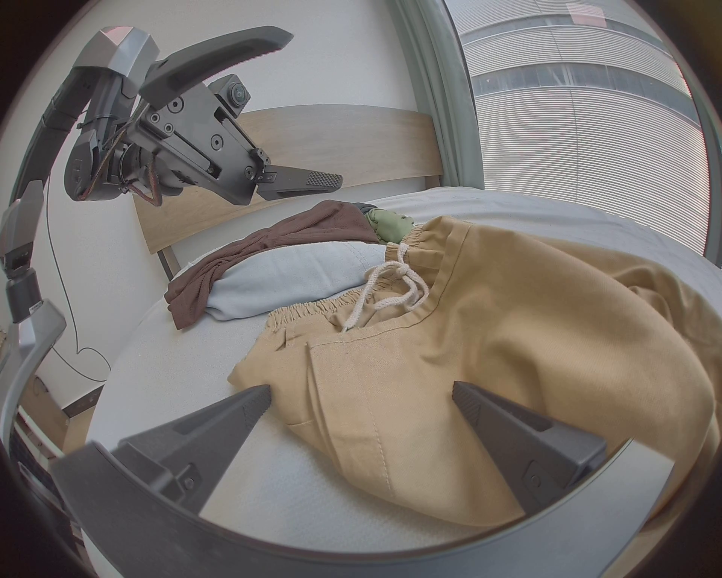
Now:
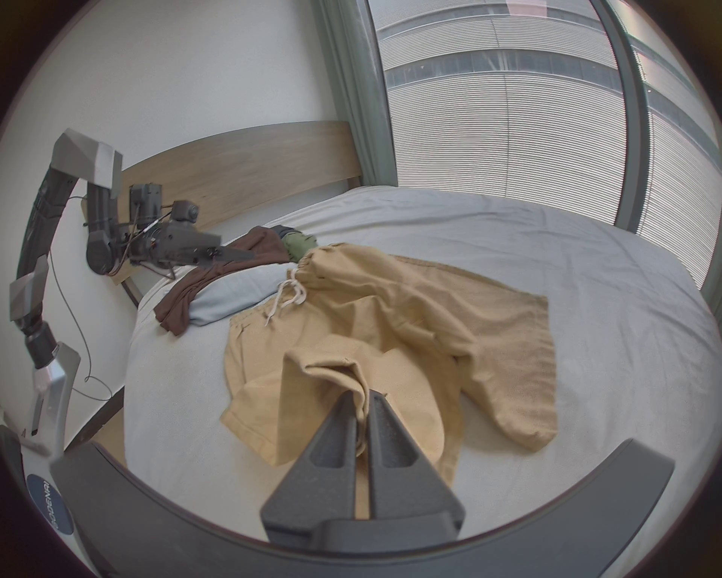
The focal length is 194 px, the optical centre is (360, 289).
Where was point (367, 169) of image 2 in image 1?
[450, 168]
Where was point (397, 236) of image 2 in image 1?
[531, 232]
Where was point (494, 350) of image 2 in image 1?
out of view
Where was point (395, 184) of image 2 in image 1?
[481, 187]
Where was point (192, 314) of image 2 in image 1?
[211, 300]
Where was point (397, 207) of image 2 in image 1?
[501, 204]
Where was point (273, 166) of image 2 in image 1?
[349, 149]
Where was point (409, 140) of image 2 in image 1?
[500, 138]
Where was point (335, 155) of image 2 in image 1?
[416, 148]
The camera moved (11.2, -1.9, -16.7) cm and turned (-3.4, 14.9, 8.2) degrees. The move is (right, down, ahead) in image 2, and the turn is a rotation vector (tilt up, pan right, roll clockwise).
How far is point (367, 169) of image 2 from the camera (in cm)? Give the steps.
Match in image 1: (450, 168)
Lens distortion: too large to triangulate
Depth by eye ≈ 116.9 cm
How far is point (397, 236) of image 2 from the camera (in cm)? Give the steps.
Match in image 1: (531, 232)
Lens distortion: too large to triangulate
Depth by eye ≈ 49.6 cm
